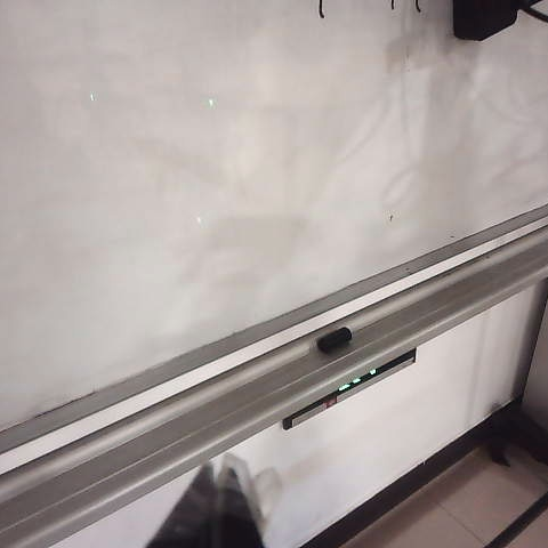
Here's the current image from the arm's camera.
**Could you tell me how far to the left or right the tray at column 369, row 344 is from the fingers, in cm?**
Right by 11.1 cm

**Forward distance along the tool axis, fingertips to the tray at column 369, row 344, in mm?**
~357 mm

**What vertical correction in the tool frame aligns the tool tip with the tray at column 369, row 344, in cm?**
Down by 23.2 cm

